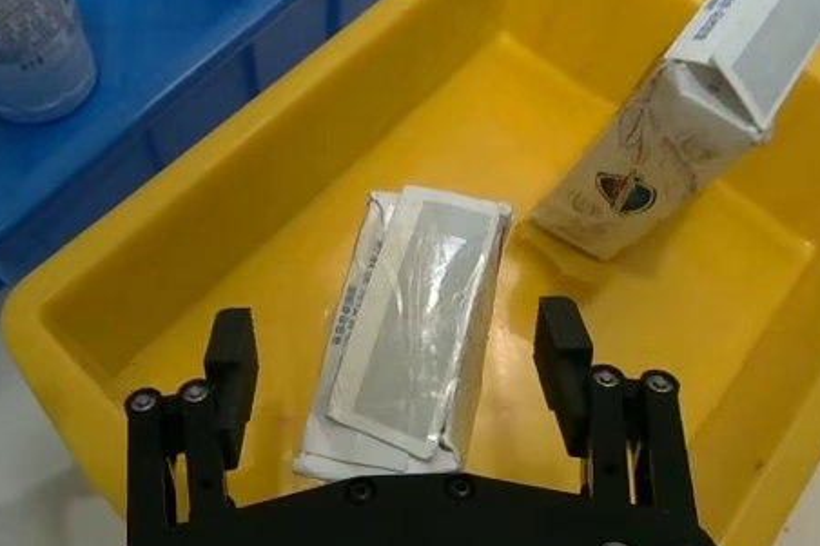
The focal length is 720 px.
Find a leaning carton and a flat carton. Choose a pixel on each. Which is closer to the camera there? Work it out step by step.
Leaning carton: at (692, 111), depth ≈ 18.3 cm
Flat carton: at (419, 263), depth ≈ 15.4 cm
Depths: 15.4 < 18.3
Closer to the camera: flat carton
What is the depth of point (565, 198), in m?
0.246
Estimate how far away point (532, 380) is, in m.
0.249
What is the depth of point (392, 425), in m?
0.140
